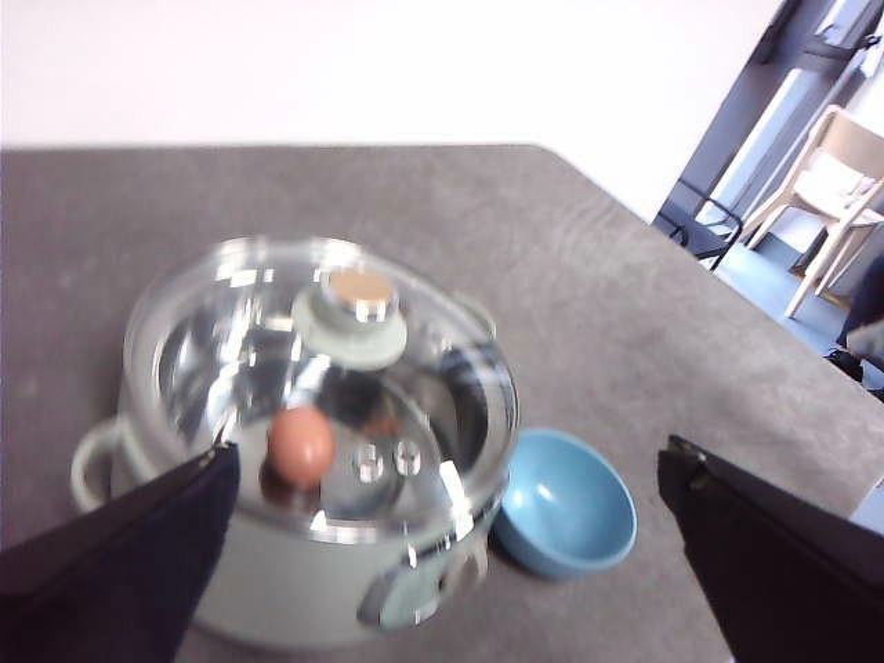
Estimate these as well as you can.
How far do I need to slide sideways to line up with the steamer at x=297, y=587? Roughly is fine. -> Left by 8 centimeters
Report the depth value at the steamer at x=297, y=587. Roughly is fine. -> Approx. 32 centimeters
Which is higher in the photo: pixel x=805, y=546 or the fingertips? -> The fingertips
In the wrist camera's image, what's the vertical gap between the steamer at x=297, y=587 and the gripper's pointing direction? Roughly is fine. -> Down by 17 centimeters
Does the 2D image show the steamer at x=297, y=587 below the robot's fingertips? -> Yes
